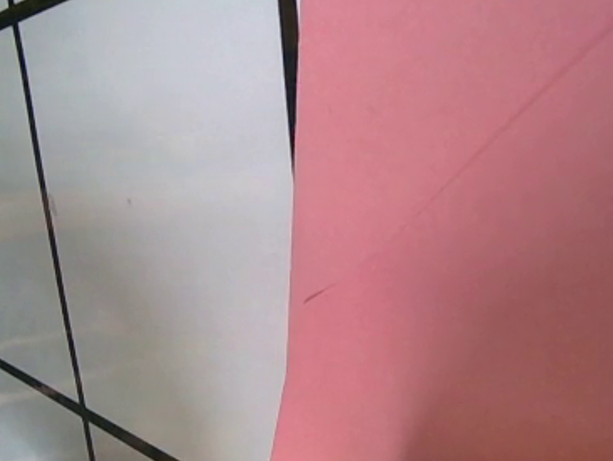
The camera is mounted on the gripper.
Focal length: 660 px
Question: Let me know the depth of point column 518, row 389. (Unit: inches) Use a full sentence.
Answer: Seen from the camera, point column 518, row 389 lies at a depth of 2.9 inches.

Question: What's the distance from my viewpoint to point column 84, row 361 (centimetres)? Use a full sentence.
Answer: The estimated depth of point column 84, row 361 from the camera is 17.3 centimetres.

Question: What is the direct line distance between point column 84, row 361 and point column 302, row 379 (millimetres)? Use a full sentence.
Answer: Point column 302, row 379 lies at a distance from point column 84, row 361 of about 89 millimetres.

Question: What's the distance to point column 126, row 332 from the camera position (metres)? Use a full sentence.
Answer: The range from the camera to point column 126, row 332 is 0.151 metres.

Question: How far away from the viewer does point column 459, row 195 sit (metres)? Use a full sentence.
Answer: Point column 459, row 195 is at a depth of 0.076 metres.

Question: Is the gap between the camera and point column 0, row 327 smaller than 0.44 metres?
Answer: Yes.

